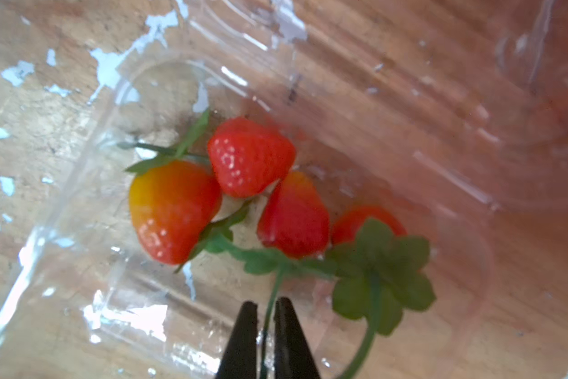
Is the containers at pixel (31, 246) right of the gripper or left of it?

Left.

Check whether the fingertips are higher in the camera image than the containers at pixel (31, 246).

No.

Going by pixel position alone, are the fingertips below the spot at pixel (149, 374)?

No.

